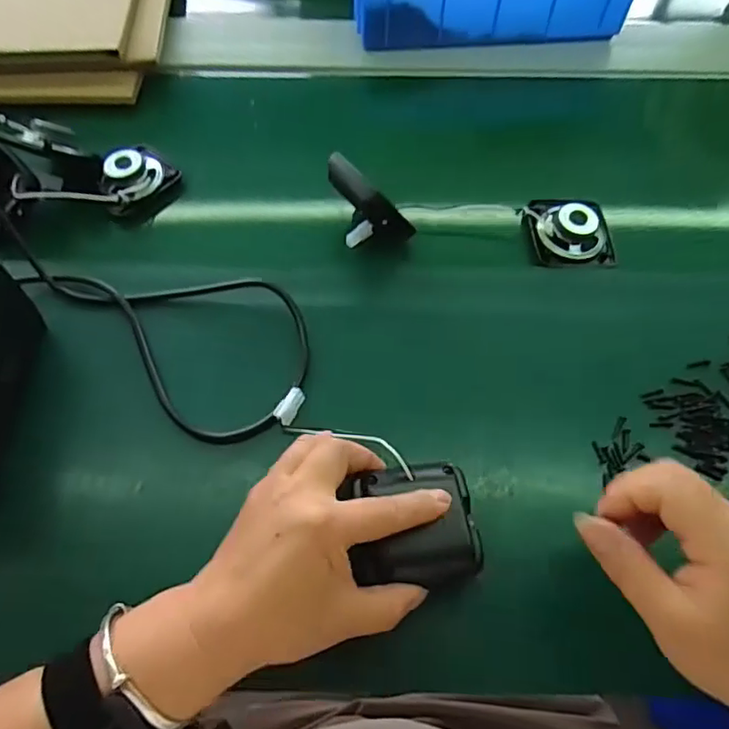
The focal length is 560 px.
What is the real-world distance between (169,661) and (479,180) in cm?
98.3

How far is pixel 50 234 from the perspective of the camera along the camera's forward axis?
0.500m

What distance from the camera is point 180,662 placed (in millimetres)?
240

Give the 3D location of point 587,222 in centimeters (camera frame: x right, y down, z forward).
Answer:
(18.1, -11.5, 45.3)

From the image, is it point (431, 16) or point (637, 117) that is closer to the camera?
point (431, 16)

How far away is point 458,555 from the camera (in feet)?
0.992

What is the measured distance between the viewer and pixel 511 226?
0.489 metres

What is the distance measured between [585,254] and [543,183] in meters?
0.600

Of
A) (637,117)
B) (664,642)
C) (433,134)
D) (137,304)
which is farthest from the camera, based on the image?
(433,134)

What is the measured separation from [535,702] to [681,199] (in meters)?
0.774

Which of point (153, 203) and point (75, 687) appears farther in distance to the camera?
point (153, 203)

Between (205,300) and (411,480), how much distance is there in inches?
8.10

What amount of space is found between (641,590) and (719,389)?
19.9cm

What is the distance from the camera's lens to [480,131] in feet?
3.280

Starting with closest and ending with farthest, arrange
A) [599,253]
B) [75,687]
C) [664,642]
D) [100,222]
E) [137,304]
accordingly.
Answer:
[75,687], [664,642], [137,304], [599,253], [100,222]

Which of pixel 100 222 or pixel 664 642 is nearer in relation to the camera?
pixel 664 642

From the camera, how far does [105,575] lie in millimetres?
394

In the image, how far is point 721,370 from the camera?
1.318 ft

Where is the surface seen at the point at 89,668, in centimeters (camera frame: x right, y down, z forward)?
(-11.7, 12.9, 23.6)

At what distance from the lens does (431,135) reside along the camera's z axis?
3.367 feet

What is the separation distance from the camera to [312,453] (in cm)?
29.9

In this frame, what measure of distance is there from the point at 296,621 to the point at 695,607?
0.176m

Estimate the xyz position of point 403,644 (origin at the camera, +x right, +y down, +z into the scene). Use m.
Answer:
(0.039, 0.281, 0.560)
